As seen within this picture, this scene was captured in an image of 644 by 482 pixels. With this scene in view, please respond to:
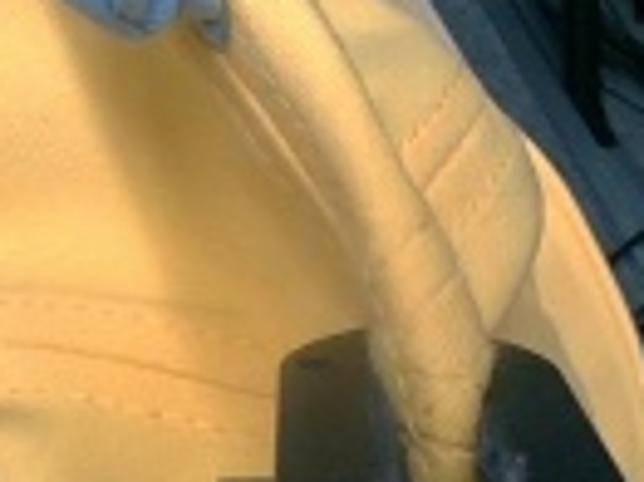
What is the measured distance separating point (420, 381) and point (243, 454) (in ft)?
0.137

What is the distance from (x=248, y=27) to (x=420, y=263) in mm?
25

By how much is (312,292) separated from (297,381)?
0.097 ft

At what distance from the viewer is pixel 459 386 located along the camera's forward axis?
0.094 meters

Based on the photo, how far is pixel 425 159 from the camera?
0.128 metres

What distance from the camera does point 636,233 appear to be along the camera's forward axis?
1476mm

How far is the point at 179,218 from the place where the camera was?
133 mm

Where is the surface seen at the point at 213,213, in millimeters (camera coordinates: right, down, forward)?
(-13, -3, 130)

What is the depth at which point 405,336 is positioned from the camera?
94mm

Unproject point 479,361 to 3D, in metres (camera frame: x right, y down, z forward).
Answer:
(0.014, 0.011, 0.095)

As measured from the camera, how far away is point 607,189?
1.517 metres

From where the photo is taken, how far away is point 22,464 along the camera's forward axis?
0.417 feet

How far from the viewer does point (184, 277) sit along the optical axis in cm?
13.3

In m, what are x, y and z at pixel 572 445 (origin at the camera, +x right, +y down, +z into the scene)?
(0.020, 0.017, 0.085)

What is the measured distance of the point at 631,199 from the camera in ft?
4.974

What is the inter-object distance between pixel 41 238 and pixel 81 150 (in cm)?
1.2
